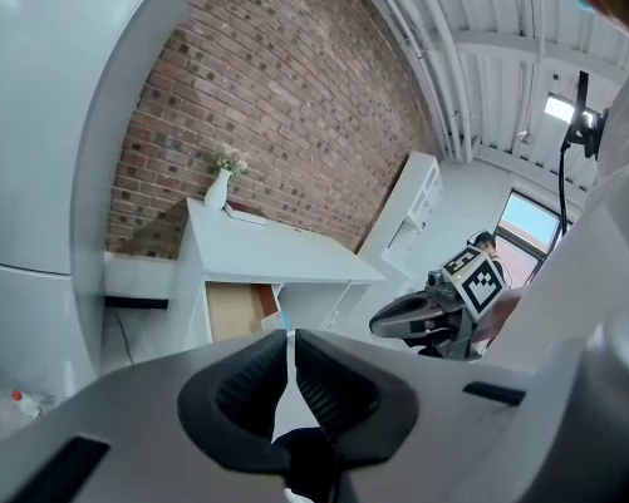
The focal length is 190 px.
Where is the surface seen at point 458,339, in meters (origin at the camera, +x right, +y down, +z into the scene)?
(0.212, 0.130, 0.235)

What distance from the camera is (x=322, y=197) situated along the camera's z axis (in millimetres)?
1548

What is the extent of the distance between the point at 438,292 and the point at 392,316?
0.077 metres

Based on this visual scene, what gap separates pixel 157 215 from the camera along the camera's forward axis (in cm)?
80.6

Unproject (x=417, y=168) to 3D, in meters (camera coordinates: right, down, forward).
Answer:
(1.205, -0.930, 1.953)

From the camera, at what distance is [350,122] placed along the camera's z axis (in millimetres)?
1291

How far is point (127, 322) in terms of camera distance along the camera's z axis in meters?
0.801

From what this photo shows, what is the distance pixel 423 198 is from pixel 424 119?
1.047m

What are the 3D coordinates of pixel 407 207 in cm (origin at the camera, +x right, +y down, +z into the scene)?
(106.1, -48.4, 203.0)

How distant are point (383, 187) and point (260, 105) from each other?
1675 millimetres

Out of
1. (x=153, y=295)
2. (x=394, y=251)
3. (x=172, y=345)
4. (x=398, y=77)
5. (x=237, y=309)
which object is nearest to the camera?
(x=237, y=309)

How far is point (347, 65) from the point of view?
0.981m

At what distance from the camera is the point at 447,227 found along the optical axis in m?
2.901

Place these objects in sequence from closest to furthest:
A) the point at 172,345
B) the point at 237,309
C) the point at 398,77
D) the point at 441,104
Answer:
the point at 237,309 → the point at 172,345 → the point at 398,77 → the point at 441,104

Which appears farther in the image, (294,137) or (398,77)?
(398,77)

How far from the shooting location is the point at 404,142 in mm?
1916

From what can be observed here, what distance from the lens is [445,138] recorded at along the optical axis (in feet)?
7.992

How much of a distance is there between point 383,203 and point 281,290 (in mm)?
1644

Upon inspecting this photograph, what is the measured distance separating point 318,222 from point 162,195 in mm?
1235

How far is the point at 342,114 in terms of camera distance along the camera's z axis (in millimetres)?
1204

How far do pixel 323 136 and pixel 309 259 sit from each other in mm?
896

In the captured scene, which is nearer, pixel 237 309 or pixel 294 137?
pixel 237 309

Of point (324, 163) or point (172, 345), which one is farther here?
point (324, 163)
